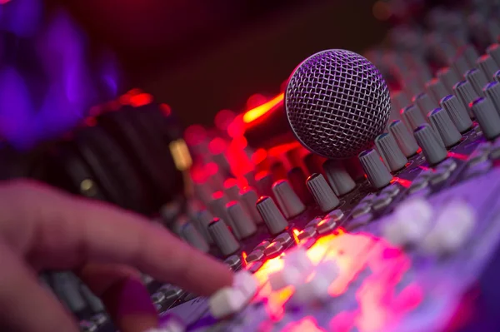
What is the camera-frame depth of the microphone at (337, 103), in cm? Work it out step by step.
Edge pixels: (337, 49), (337, 158)
Actual size parallel to the image plane ≈ 5.1 cm
Size in the image = 158 - 49 = 109 px
Focal length ≈ 980 px
Depth = focal length × actual size / size in the image = 980 × 5.1 / 109 = 45.9 cm
